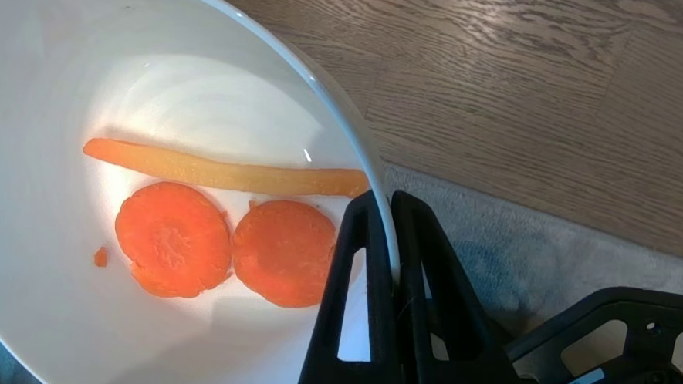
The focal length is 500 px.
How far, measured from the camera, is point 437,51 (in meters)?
0.70

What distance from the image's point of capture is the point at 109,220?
0.499 ft

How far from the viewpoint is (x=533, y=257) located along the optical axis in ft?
2.39

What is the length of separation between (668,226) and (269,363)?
0.73m

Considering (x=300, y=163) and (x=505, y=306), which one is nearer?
(x=300, y=163)

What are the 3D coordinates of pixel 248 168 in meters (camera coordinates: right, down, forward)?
(-0.025, -0.006, 0.137)

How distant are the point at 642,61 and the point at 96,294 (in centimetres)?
72.0

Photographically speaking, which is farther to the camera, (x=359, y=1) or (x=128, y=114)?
(x=359, y=1)

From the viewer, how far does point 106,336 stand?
0.14m

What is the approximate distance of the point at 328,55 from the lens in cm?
72.2

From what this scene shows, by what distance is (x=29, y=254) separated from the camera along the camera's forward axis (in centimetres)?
13.6

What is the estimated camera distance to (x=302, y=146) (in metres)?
0.13

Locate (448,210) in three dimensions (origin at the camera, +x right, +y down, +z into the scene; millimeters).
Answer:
(159, 29, 734)

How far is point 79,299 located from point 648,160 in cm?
73.4

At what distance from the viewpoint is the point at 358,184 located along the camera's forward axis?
0.430ft

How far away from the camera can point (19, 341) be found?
12.9 cm

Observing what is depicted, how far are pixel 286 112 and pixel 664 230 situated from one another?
73.3cm

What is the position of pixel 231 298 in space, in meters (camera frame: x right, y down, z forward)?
(-0.035, 0.033, 0.155)

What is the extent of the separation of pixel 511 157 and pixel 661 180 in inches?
8.13

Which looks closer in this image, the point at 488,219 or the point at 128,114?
the point at 128,114

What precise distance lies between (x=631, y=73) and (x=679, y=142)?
0.12 meters
